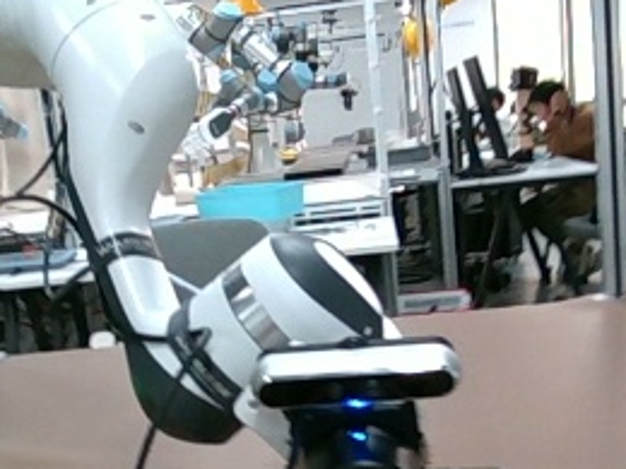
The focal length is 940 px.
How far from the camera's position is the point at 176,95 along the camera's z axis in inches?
27.64

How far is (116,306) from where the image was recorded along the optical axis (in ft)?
2.054

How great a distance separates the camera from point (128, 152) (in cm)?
67.5

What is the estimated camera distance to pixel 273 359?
0.496 meters

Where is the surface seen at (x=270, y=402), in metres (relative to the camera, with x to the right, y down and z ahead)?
(-0.023, 0.090, 0.490)

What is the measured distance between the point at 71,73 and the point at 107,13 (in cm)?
5.1

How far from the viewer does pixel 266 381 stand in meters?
0.486

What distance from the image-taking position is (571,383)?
121.5cm

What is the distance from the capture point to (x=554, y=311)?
163.5cm

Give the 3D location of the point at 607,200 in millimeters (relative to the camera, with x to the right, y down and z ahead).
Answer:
(492, -52, 1608)

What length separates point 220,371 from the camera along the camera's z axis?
0.580m

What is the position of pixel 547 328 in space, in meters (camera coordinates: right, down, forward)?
(0.378, 0.155, 1.521)

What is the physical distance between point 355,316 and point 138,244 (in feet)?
0.577

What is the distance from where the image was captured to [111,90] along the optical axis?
0.675m
